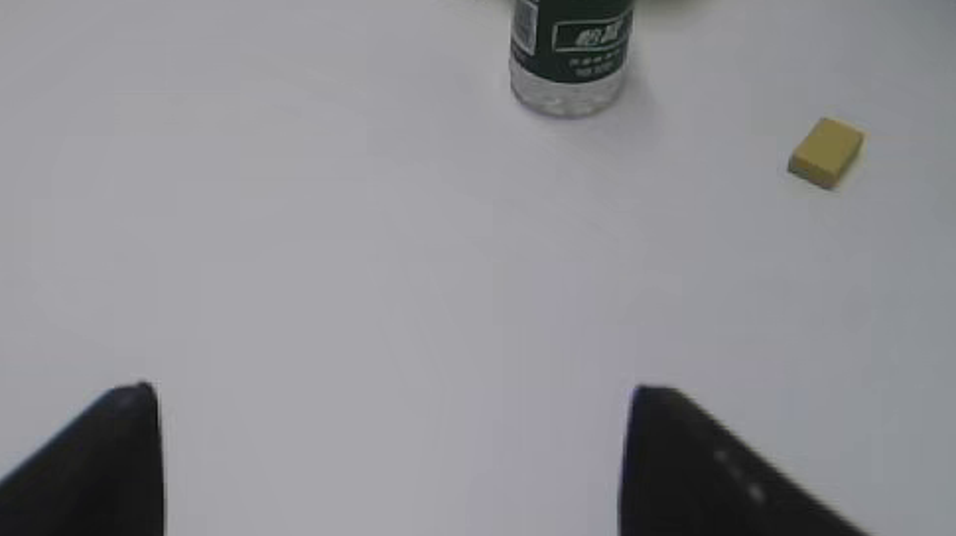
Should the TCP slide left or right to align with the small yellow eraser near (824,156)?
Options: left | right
right
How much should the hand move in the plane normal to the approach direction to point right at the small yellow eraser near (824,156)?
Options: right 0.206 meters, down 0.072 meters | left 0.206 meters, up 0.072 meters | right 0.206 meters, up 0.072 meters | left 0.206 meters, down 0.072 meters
right 0.206 meters, down 0.072 meters
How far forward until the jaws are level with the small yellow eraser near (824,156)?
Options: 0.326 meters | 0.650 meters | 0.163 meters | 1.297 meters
0.326 meters
